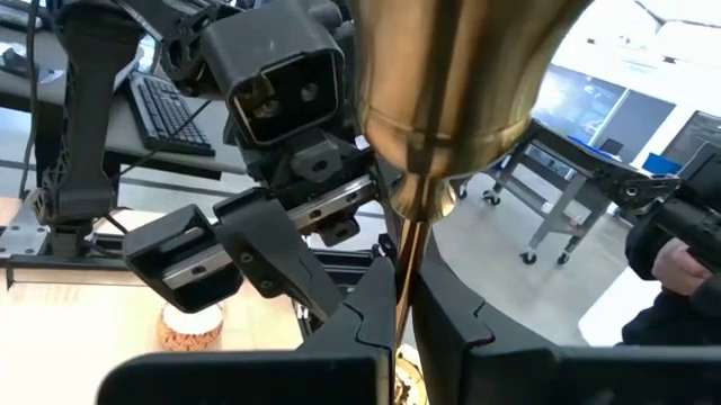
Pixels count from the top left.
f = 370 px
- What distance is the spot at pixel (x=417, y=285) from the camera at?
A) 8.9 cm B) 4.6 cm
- A) 8.9 cm
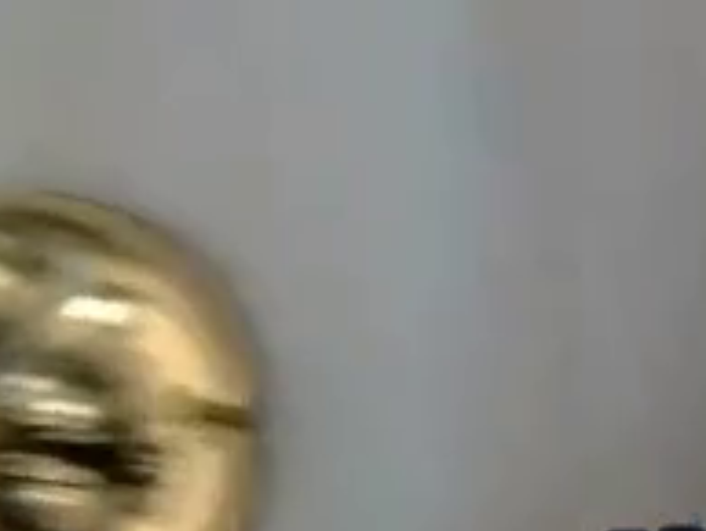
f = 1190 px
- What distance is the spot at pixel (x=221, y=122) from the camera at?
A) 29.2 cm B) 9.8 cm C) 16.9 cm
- C) 16.9 cm
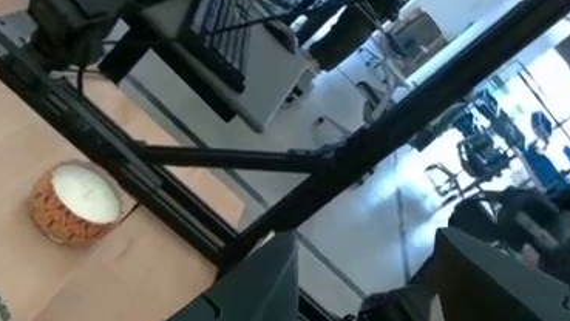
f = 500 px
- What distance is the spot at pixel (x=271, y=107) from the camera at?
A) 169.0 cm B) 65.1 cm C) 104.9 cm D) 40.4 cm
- C) 104.9 cm
